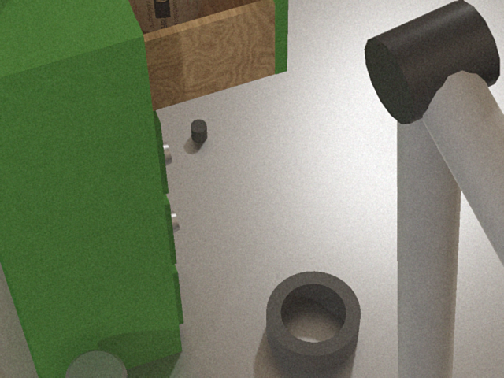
distance from the surface at <90, 234> to the surface at <105, 317> is roughly 0.2 m
Given the surface at <444, 216> and the surface at <313, 27>, the farther one from the lens is the surface at <313, 27>.
From the lens, the cylinder at <198, 131> is about 1.8 m away.
Of the surface at <215, 168> and the surface at <90, 234>, the shallower in depth is the surface at <90, 234>.
From the viewpoint of this photo, the surface at <105, 317> is 1.5 m away.
The estimated depth of the surface at <25, 100> from the camera is 1.2 m.
From the viewpoint of this photo, the surface at <468, 224> is 1.8 m away.
distance from the surface at <313, 27> to the surface at <468, 224> is roughly 0.4 m
